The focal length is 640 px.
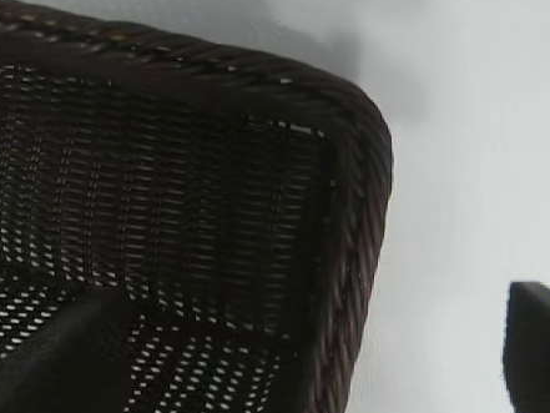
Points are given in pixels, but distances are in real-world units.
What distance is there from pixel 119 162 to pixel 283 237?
4.28 inches

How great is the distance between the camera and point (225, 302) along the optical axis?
14.27 inches

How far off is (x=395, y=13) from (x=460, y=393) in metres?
0.200

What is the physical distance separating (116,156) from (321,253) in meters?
0.134

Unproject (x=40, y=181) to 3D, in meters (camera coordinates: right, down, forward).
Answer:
(-0.141, -0.015, 0.395)

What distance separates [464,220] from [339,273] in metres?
0.113

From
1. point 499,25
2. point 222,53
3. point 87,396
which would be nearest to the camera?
point 87,396

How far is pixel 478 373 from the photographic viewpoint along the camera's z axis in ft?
1.072

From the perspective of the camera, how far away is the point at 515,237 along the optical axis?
31.8 centimetres

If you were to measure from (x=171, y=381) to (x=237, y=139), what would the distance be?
130mm

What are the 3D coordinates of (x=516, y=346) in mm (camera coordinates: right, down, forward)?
(43, 25, 115)

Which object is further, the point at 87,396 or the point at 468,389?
the point at 468,389

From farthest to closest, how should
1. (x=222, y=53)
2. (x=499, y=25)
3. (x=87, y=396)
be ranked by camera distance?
1. (x=499, y=25)
2. (x=222, y=53)
3. (x=87, y=396)

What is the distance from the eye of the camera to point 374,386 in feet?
1.126

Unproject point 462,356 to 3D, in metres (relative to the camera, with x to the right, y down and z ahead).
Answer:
(0.096, 0.076, 0.329)

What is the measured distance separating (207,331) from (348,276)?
142 mm

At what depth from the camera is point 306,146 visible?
0.343 meters

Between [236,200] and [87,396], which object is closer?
[87,396]

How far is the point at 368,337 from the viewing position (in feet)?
1.125

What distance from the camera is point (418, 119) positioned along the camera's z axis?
329 mm

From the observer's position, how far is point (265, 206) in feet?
1.155

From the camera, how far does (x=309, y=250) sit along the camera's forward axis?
1.132ft
